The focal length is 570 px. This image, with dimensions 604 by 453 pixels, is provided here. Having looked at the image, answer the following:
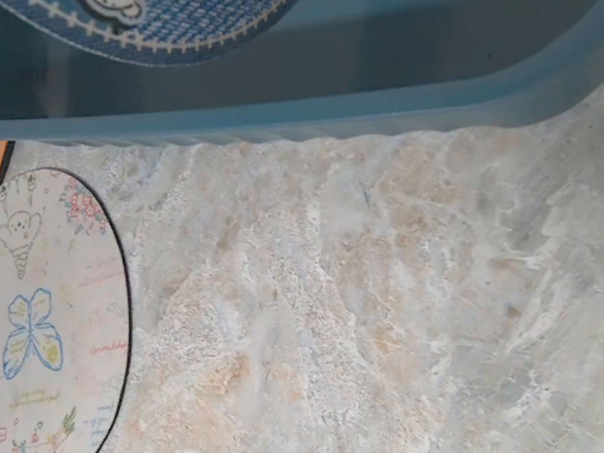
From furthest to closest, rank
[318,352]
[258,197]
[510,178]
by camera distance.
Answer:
[258,197]
[318,352]
[510,178]

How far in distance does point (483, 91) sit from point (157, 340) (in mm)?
227

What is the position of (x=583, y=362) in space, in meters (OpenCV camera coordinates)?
(0.103, 0.047, 0.196)

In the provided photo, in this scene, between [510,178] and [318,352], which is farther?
[318,352]

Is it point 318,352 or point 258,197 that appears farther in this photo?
point 258,197

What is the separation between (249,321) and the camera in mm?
285

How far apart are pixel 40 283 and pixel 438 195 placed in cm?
26.7

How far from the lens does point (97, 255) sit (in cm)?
35.3

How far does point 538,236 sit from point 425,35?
9.2cm

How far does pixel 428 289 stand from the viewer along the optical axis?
0.768ft

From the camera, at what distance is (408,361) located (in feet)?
0.771

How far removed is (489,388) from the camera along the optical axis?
0.214 meters

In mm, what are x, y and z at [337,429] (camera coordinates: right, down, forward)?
(17, 85, 250)

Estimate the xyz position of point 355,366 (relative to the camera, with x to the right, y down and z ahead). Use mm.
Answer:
(25, 58, 248)

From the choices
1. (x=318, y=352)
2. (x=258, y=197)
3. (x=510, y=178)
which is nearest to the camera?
(x=510, y=178)

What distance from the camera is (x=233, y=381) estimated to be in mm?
286

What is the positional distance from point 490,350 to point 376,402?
5.5cm

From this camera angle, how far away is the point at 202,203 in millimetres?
312

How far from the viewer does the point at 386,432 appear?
0.776 ft

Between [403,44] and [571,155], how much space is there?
0.085m

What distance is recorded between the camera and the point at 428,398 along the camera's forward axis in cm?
22.8

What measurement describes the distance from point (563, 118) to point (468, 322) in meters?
0.082
